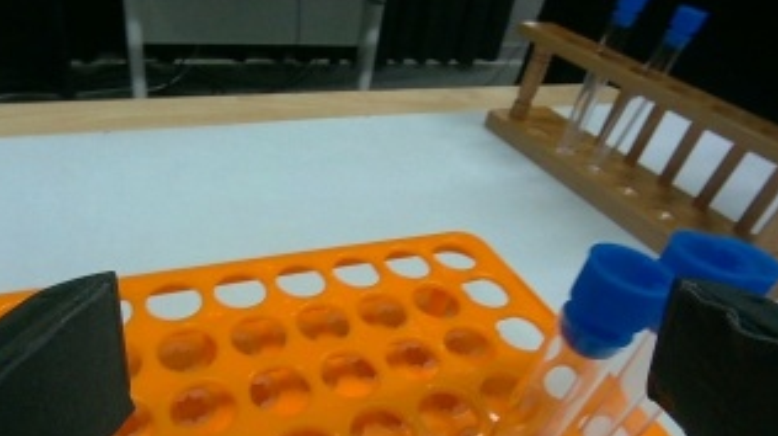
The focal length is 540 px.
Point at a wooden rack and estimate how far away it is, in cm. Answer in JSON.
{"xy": [636, 193], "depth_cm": 37.1}
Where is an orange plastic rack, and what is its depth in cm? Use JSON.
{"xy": [328, 363], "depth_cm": 16.9}
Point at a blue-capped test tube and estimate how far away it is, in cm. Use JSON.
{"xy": [619, 294], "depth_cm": 9.8}
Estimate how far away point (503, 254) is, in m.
0.314
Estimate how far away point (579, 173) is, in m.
0.381
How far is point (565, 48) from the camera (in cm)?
37.7
